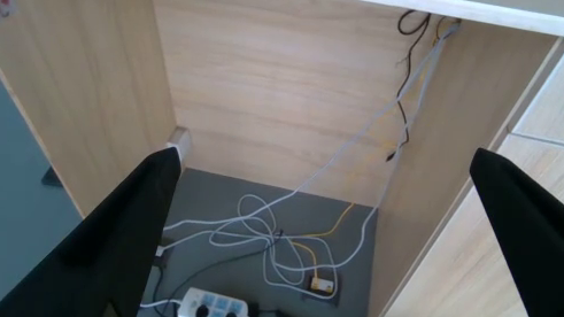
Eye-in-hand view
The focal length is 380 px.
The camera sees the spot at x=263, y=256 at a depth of 1.23 m.
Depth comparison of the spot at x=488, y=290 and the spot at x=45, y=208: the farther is the spot at x=45, y=208.
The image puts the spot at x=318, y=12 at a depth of 0.92 m.
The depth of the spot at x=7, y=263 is 1.26 m.
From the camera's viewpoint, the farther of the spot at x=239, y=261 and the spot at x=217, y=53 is the spot at x=239, y=261.
